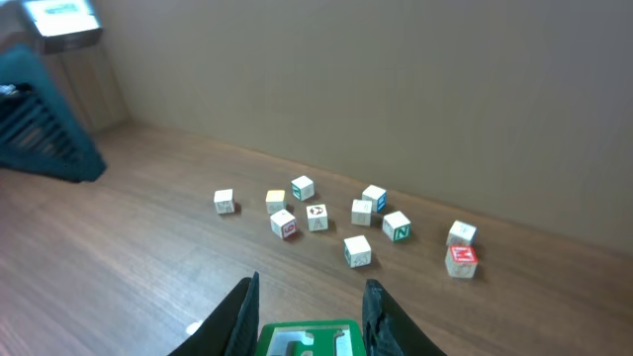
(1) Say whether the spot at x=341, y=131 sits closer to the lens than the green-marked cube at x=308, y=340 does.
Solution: nope
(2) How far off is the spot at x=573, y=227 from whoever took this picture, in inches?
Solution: around 18.5 inches
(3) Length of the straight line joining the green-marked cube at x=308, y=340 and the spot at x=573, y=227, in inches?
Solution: around 21.5 inches
